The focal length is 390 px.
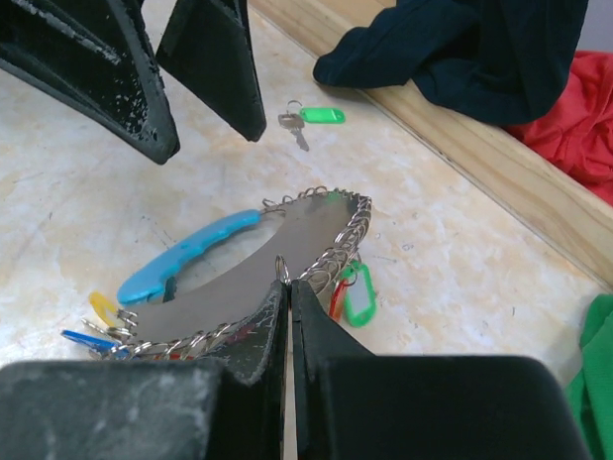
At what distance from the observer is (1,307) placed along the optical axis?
21.4 centimetres

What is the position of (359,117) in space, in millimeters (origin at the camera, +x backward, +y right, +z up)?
(-410, 56, 118)

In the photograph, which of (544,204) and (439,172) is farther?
(439,172)

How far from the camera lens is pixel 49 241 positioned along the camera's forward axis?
246 mm

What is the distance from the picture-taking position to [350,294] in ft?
0.836

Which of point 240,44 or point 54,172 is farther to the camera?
point 54,172

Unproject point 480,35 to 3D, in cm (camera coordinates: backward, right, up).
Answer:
(-37.4, 16.8, 18.7)

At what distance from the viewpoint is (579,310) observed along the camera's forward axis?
11.99 inches

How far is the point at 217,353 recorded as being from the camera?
0.079 metres

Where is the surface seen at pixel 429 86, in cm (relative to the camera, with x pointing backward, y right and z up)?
(-36.8, 11.6, 13.5)

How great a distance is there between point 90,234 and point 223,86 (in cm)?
13.5

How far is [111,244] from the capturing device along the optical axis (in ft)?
0.832

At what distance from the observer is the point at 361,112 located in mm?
418

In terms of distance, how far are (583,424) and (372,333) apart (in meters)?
0.127

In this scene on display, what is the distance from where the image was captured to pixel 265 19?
1.669ft

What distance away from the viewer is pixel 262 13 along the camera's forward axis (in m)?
0.512

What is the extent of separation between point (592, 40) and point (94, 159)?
59.8cm

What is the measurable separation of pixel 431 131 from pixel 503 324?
0.662ft

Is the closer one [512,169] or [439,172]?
[512,169]

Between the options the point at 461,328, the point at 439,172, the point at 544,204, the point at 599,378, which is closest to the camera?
the point at 599,378

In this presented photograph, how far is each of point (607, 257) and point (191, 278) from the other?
0.327 m

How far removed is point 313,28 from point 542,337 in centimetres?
39.5

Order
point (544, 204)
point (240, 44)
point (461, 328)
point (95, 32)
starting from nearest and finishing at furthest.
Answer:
point (95, 32), point (240, 44), point (461, 328), point (544, 204)
